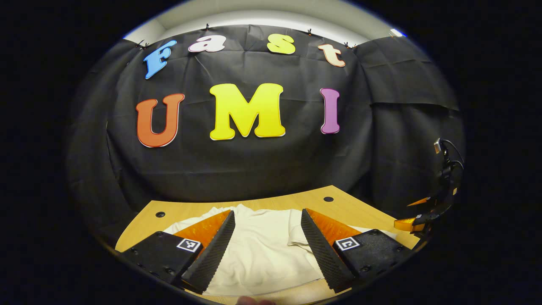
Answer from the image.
So how far away from us is the surface at x=272, y=248 in this picture? Use meters. Reply in plain English.
Roughly 0.284 m from the viewpoint.
From where this photo was taken, how far away is the surface at x=382, y=123? Use meters. Reply in plain English.
Roughly 0.586 m from the viewpoint.
The surface at x=251, y=180: more than 0.3 m from the lens or not?
yes
how far away is the surface at x=238, y=83 from the camera in this shot
Use meters. Reply in plain English.
It's roughly 0.546 m from the lens.
ok so the surface at x=239, y=109 and the surface at x=289, y=172, which one is further away from the camera in this shot
Reply in plain English.
The surface at x=289, y=172 is further away.
